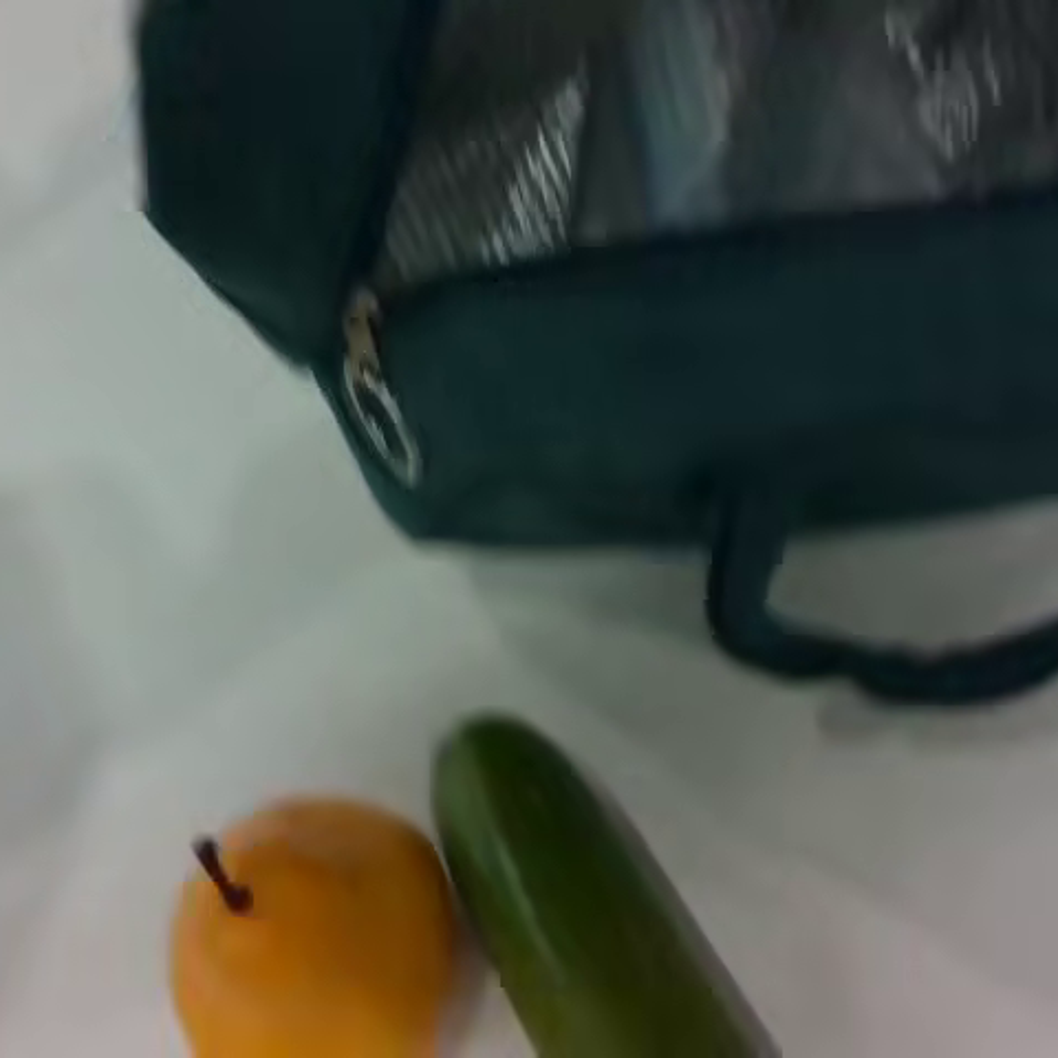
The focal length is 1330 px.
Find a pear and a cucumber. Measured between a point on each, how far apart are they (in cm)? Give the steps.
Pear: pixel (311, 940), depth ≈ 30.7 cm
Cucumber: pixel (580, 904), depth ≈ 32.5 cm
Offset in the image plane ≈ 6.4 cm
Depth offset = 32.5 − 30.7 = 1.8 cm
Straight-line distance = √(offset in the image plane² + depth offset²) = √(6.4² + 1.8²) = 6.6 cm
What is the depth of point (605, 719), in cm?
39.2
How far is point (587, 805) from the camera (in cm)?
34.9
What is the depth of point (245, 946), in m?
0.304
